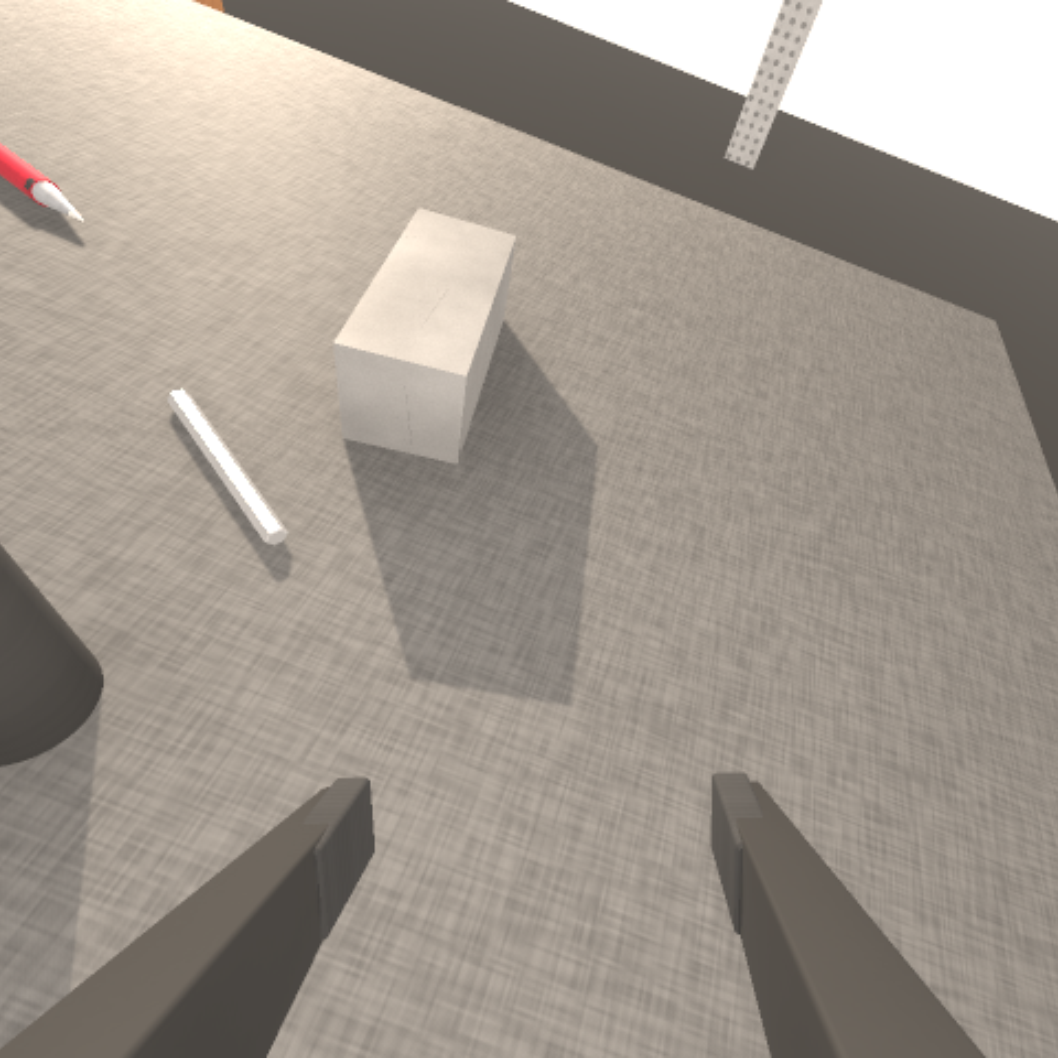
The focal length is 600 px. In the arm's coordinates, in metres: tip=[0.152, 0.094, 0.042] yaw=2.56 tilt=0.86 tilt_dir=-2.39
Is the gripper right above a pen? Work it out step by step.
Pen: at (1, 159)
Spot straight below the gripper: (505, 866)
Offset right in the image ≈ -0.231 m
Offset up in the image ≈ 0.248 m
Image right, in the arm's axes = (cos(yaw), sin(yaw)) = (cos(2.56), sin(2.56)) = (-0.836, 0.549)
Image up, in the arm's axes = (-sin(yaw), cos(yaw)) = (-0.549, -0.836)
Move = offset right · image right + offset up · image up = -0.231 · (-0.836, 0.549) + 0.248 · (-0.549, -0.836) = (0.057, -0.334) m
Target = tip + move = (0.152, 0.094) + (0.057, -0.334) = (0.209, -0.240) m
Length of the move = √(0.057² + (-0.334)²) = 0.339 m
Lined up (within 0.02 m)? 0.339 ≥ 0.02, so no
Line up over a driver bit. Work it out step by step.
Driver bit: at (228, 468)
Spot straight below the gripper: (505, 866)
Offset right in the image ≈ -0.097 m
Offset up in the image ≈ 0.105 m
Image right, in the arm's axes = (cos(yaw), sin(yaw)) = (cos(2.56), sin(2.56)) = (-0.836, 0.549)
Image up, in the arm's axes = (-sin(yaw), cos(yaw)) = (-0.549, -0.836)
Move = offset right · image right + offset up · image up = -0.097 · (-0.836, 0.549) + 0.105 · (-0.549, -0.836) = (0.023, -0.141) m
Target = tip + move = (0.152, 0.094) + (0.023, -0.141) = (0.175, -0.047) m
Length of the move = √(0.023² + (-0.141)²) = 0.143 m
Lined up to begin with (within 0.02 m)? 0.143 ≥ 0.02, so no
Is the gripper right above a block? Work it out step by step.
Block: at (424, 338)
Spot straight below the gripper: (505, 866)
Offset right in the image ≈ -0.045 m
Offset up in the image ≈ 0.144 m
Image right, in the arm's axes = (cos(yaw), sin(yaw)) = (cos(2.56), sin(2.56)) = (-0.836, 0.549)
Image up, in the arm's axes = (-sin(yaw), cos(yaw)) = (-0.549, -0.836)
Move = offset right · image right + offset up · image up = -0.045 · (-0.836, 0.549) + 0.144 · (-0.549, -0.836) = (-0.041, -0.145) m
Target = tip + move = (0.152, 0.094) + (-0.041, -0.145) = (0.111, -0.051) m
Length of the move = √((-0.041)² + (-0.145)²) = 0.151 m
Lined up (within 0.02 m)? 0.151 ≥ 0.02, so no
